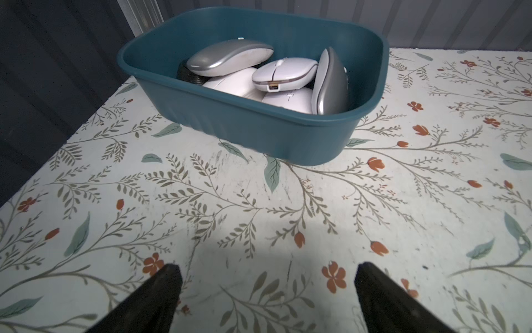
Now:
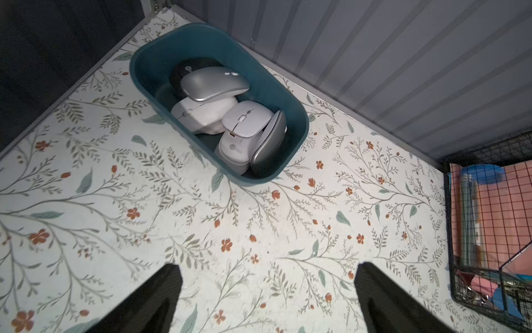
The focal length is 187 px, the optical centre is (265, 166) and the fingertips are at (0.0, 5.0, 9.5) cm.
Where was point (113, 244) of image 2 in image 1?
out of view
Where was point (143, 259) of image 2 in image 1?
out of view
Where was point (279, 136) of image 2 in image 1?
[342, 76]
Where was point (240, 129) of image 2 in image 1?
[282, 73]
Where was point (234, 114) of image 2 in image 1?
[266, 68]
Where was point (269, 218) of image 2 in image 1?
[387, 202]
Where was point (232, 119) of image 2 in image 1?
[266, 71]
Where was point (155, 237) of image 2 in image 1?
[197, 298]
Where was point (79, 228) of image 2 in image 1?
[62, 320]
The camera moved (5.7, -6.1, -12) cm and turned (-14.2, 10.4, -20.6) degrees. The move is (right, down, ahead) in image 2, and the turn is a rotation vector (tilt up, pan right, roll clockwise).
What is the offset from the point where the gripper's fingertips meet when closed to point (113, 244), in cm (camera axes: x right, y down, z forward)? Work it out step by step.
Match in image 1: out of view, so can't triangulate
Estimated depth ≈ 22.8 cm
Right of the camera ≈ -18.7 cm
Down from the camera ≈ 9.0 cm
From the fingertips = (right, down, depth) - fingertips = (-18.7, 9.0, 22.8) - (0.0, 5.0, 9.5) = (-18.7, 4.0, 13.3) cm
Would closing now pinch that exact spot? no
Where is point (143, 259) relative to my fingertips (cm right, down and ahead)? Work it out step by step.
Match in image 1: out of view, so can't triangulate
Estimated depth ≈ 23.3 cm
Right of the camera ≈ -15.2 cm
Down from the camera ≈ 11.0 cm
From the fingertips = (right, down, depth) - fingertips = (-15.2, 11.0, 23.3) - (0.0, 5.0, 9.5) = (-15.2, 6.0, 13.8) cm
Would closing now pinch that exact spot? no
